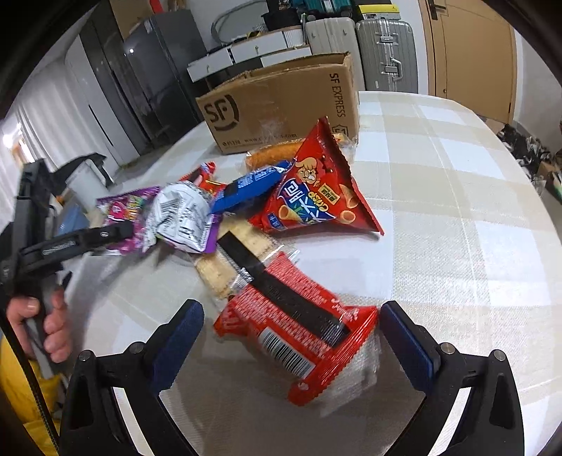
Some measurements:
<question>Find the distance between the red wrapped pack located at 298,333 and the camera. Report lengths in centimetres. A rough figure will do. Number only.</question>
<answer>9</answer>
<question>Relative to the camera, is the red cone-snack bag located at 316,189 farther off than the open SF cardboard box located at 281,105?</question>
<answer>no</answer>
<question>Need depth of the point at 396,297 from the camera. Report lengths in centimetres. A rough figure will do. Number only.</question>
<answer>12</answer>
<question>What's the camera's distance to the point at 291,316, in centimetres? A rough figure will do. Number only.</question>
<answer>10</answer>
<question>Has the blue pack located at 252,185 got more than 7.5 cm of space between it and the camera?</question>
<answer>yes</answer>
<question>How long would a straight line from the open SF cardboard box located at 281,105 to the red wrapped pack located at 298,333 be, in centimetres? A rough figure will do. Number only.</question>
<answer>23</answer>
